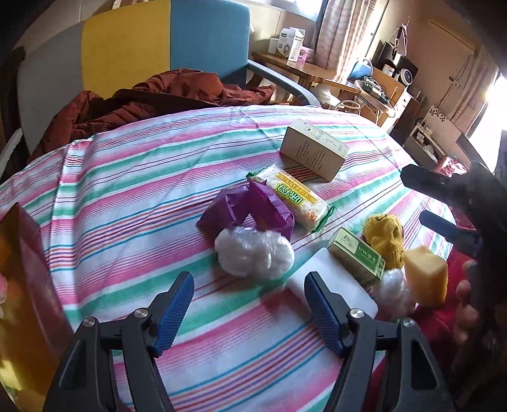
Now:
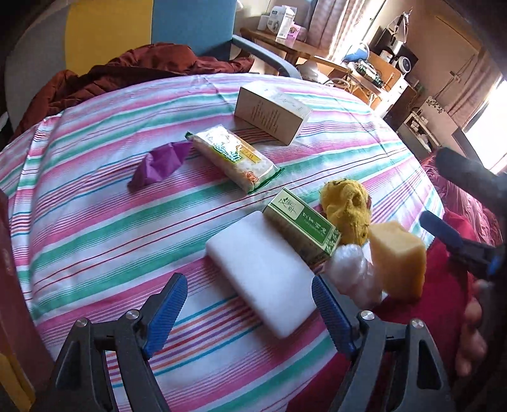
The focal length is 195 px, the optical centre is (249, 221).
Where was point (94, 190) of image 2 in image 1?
[159, 229]
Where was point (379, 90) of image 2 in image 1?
[386, 107]
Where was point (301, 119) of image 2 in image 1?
[343, 160]
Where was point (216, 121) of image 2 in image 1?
[264, 159]
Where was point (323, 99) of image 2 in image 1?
[345, 128]
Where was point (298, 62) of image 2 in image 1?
[311, 86]
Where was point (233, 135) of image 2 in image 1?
[288, 175]
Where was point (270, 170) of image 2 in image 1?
[325, 210]
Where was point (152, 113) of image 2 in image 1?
[201, 148]
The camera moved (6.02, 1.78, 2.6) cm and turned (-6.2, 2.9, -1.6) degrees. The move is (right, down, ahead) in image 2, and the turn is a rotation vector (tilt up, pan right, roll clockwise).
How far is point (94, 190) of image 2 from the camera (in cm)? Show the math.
Match in image 1: (159, 229)
Lens distortion: too large to triangulate
Depth by eye ≈ 15.6 cm
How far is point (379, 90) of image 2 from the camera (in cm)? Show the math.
Match in image 1: (386, 107)
Lens distortion: too large to triangulate
Depth by eye ≈ 105.6 cm
